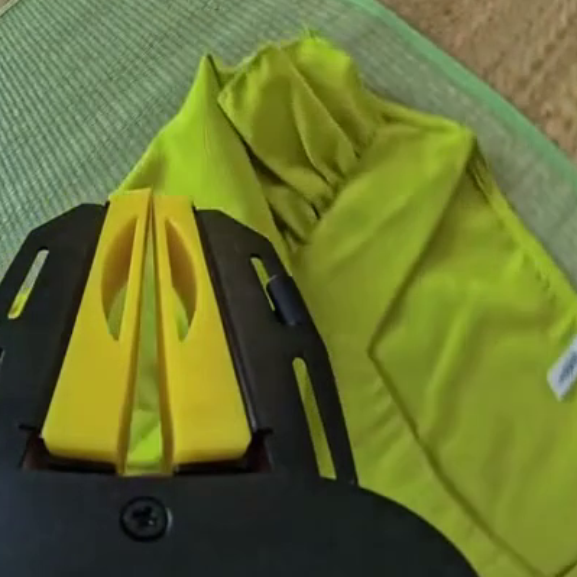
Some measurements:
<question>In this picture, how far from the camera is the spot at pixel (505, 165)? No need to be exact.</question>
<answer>Around 22 centimeters.</answer>
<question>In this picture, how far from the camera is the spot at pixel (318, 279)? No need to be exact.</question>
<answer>Around 21 centimeters.</answer>
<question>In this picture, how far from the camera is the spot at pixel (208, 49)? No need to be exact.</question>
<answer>Around 25 centimeters.</answer>
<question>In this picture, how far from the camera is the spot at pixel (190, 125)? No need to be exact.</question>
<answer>Around 21 centimeters.</answer>
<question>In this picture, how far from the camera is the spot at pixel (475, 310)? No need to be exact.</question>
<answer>Around 21 centimeters.</answer>
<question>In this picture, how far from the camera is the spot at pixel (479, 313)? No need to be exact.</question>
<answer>Around 21 centimeters.</answer>
